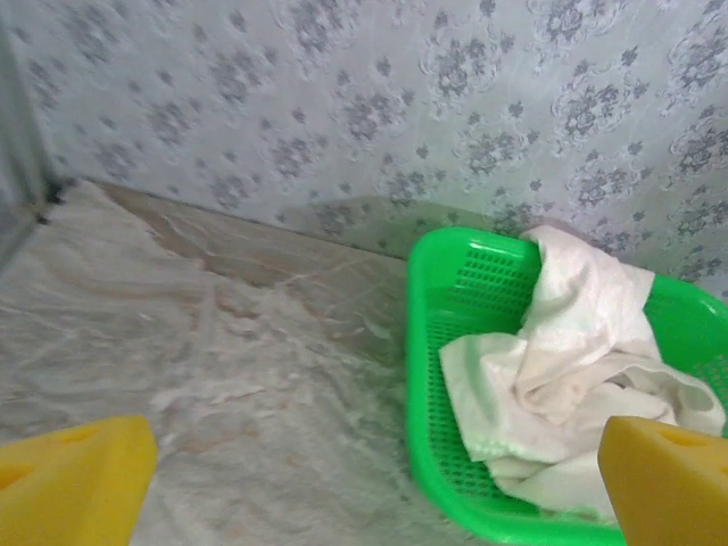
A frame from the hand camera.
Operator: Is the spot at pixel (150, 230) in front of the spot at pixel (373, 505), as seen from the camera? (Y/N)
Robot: N
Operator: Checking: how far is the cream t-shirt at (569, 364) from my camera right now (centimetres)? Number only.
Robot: 41.8
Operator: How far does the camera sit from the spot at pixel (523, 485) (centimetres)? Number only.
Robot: 37.9
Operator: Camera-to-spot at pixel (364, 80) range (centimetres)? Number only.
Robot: 36.4
